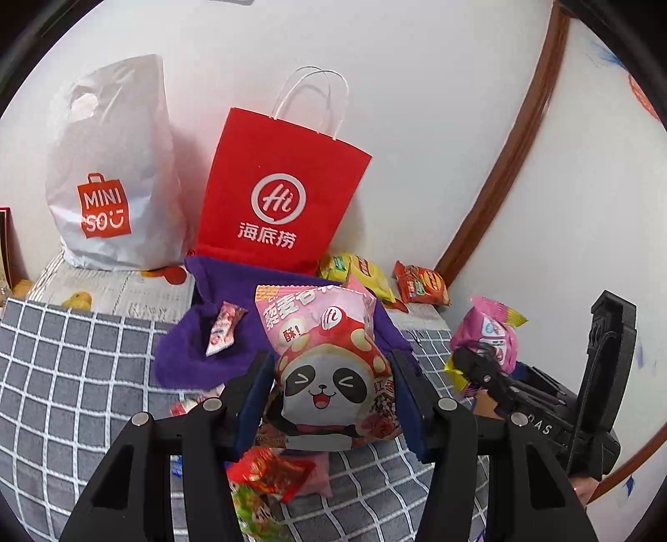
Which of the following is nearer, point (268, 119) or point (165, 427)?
point (165, 427)

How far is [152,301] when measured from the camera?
306 millimetres

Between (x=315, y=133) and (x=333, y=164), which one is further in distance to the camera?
(x=333, y=164)

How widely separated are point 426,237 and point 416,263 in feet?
0.290

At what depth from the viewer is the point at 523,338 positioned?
51.9cm

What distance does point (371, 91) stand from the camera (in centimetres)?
38.5

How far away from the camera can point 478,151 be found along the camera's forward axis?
0.542m

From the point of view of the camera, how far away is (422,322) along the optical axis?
58.3 centimetres

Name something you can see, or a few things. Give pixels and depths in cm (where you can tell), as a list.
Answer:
- panda bag (334, 367): 9.8 cm
- loose packets (271, 475): 16.8 cm
- bed (75, 375)
- white bag (113, 175)
- red bag (284, 200): 37.9 cm
- purple towel (196, 342): 25.7 cm

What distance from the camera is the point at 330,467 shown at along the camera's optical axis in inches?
9.19

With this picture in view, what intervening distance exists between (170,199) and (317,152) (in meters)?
0.231

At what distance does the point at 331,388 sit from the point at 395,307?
1.682 ft

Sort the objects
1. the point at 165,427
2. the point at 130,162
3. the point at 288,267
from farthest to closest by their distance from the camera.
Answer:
the point at 288,267 > the point at 130,162 > the point at 165,427

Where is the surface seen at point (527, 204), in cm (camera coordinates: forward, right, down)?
(53.1, 55.9, -24.0)

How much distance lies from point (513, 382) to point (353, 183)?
35.5 centimetres

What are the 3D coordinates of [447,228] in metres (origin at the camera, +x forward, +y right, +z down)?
(0.691, 0.351, -0.183)

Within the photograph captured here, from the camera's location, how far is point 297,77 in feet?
1.099

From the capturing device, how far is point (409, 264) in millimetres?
734
